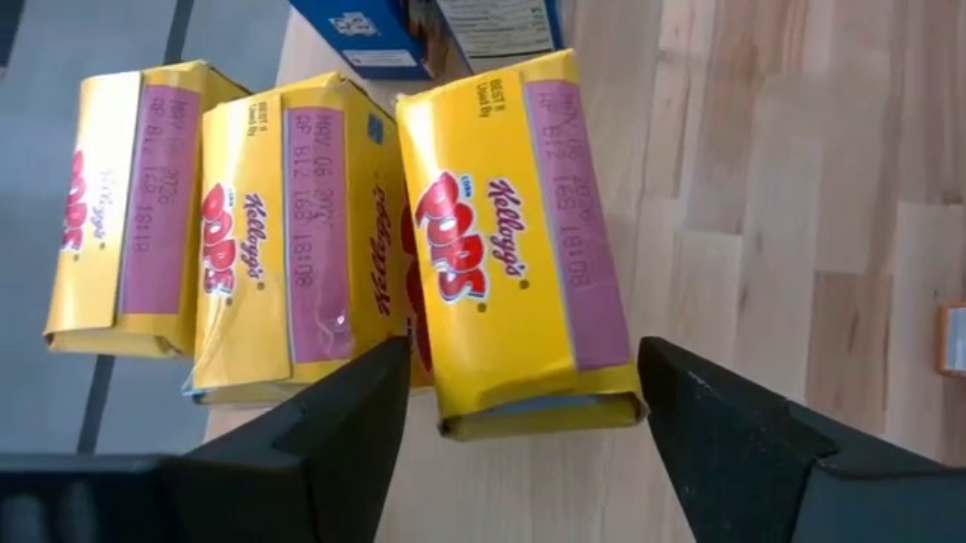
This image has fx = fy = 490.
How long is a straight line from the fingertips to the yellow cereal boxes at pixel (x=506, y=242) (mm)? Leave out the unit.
29
